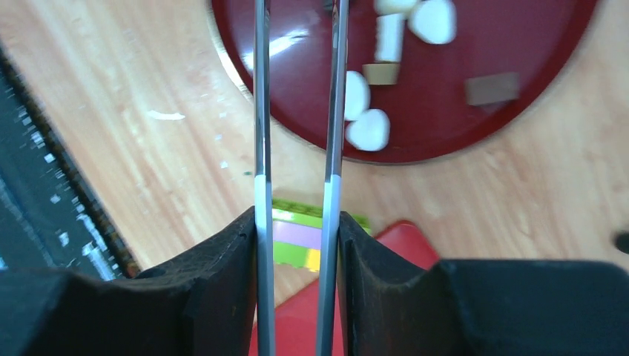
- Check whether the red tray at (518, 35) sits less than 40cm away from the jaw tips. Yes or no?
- Yes.
